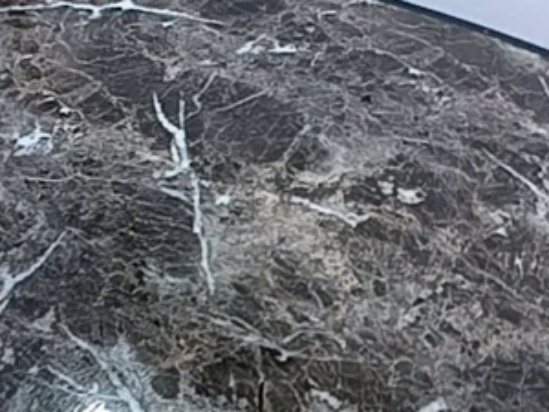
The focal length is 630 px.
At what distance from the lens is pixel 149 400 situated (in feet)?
0.98

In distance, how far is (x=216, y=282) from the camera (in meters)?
0.34

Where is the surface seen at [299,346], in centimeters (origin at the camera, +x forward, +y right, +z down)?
(31.0, 1.3, 7.1)

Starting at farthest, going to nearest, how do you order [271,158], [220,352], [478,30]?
[478,30]
[271,158]
[220,352]

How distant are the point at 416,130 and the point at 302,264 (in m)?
0.12

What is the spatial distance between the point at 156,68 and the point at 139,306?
200mm

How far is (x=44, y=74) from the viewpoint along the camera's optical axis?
474mm

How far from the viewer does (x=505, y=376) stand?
288mm

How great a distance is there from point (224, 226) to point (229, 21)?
199 mm

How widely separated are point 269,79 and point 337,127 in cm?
6.7

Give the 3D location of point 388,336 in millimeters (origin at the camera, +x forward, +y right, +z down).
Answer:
(309, 58, 65)

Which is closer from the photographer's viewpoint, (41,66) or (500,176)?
(500,176)

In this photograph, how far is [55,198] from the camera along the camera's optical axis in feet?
1.28

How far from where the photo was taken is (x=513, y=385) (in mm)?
284

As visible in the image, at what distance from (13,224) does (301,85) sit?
213 mm

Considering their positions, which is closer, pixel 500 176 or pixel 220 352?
pixel 220 352

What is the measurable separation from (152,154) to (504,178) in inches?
8.69

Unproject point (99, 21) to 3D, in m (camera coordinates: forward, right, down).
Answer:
(0.508, -0.147, -0.160)

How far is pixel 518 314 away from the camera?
0.31 m

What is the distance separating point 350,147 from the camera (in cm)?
38.8

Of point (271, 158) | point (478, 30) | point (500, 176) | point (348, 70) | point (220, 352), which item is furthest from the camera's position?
point (478, 30)

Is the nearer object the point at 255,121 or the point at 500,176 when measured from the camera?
the point at 500,176

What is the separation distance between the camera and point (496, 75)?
418mm
